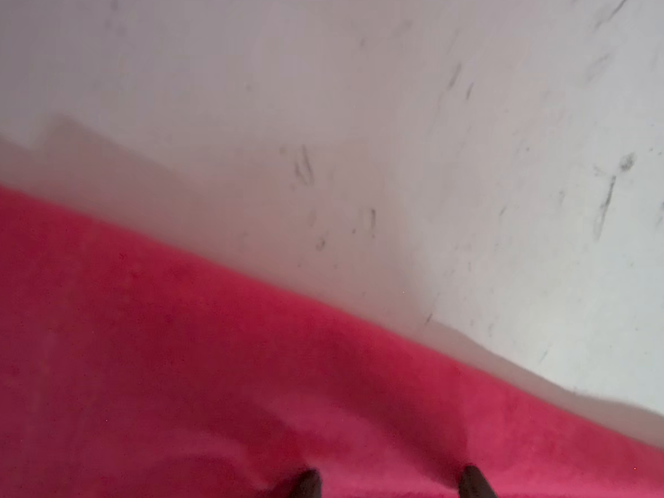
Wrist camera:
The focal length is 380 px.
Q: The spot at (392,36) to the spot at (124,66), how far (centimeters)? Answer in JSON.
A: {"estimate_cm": 5}
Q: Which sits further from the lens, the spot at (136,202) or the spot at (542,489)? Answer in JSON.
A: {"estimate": "spot at (542,489)"}
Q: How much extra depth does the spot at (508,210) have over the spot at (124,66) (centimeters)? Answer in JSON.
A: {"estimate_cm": 2}
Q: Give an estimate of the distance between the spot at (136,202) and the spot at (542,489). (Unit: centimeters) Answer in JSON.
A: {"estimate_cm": 13}
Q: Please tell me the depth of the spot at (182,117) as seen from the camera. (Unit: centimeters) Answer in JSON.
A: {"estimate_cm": 7}
